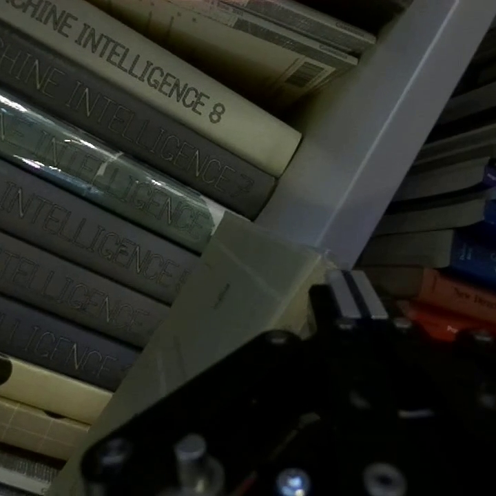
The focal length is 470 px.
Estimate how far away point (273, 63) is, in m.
0.37
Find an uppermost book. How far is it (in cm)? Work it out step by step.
Pixel: (69, 26)
Endpoints: (124, 88), (151, 41)
Apparent size = √((151 - 124)² + (88 - 41)²) = 54 px
True size ≈ 4.0 cm
Depth = focal length × true size / apparent size = 470 × 4.0 / 54 = 34.8 cm
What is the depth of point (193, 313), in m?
0.28
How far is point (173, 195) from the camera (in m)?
0.34
